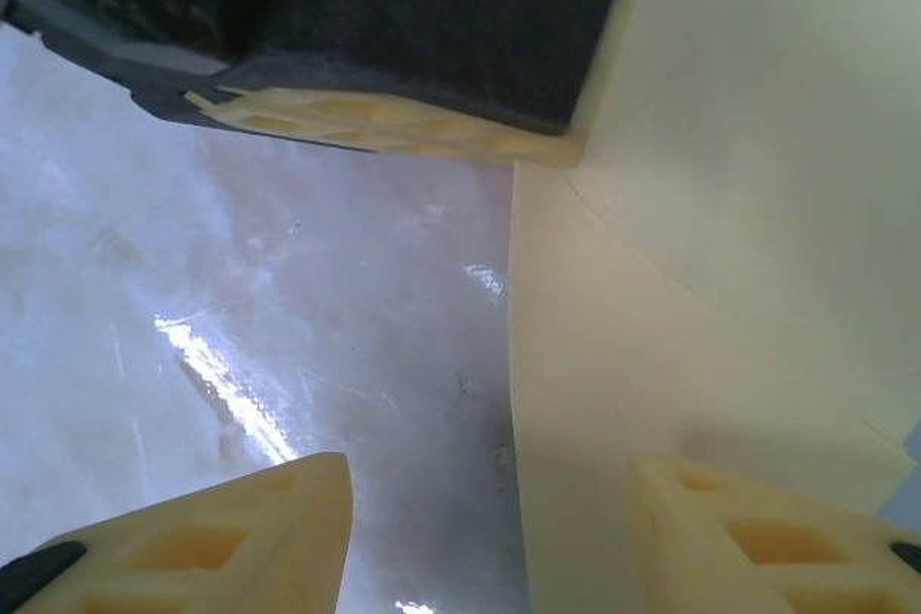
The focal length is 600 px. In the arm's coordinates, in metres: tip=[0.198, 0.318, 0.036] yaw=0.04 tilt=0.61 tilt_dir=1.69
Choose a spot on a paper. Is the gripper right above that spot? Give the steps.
Paper: at (727, 266)
Going straight down, the gripper lands at: (496, 450)
Offset right in the picture ≈ 0.049 m
Offset up in the picture ≈ 0.037 m
Picture right, in the arm's axes = (cos(yaw), sin(yaw)) = (cos(0.04), sin(0.04)) = (0.999, 0.040)
Picture up, in the arm's axes = (-sin(yaw), cos(yaw)) = (-0.040, 0.999)
Move = offset right * picture right + offset up * picture up = 0.049 * (0.999, 0.040) + 0.037 * (-0.040, 0.999) = (0.047, 0.039) m
Goal = tip + move = (0.198, 0.318) + (0.047, 0.039) = (0.245, 0.357) m
Distance to move = sqrt(0.047^2 + 0.039^2) = 0.061 m
Lined up (within 0.02 m)? 0.061 >= 0.02, so no
